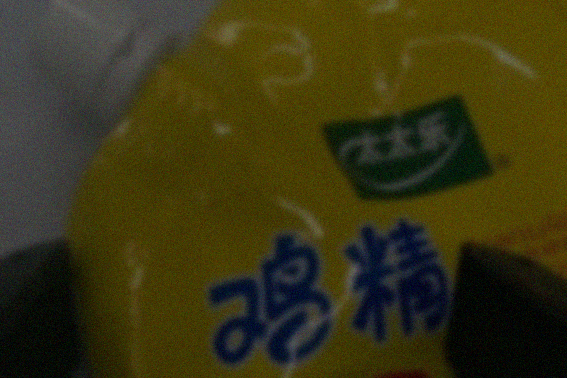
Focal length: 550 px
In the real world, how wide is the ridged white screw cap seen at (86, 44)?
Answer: approx. 23 mm
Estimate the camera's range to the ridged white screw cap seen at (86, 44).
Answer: approx. 101 mm
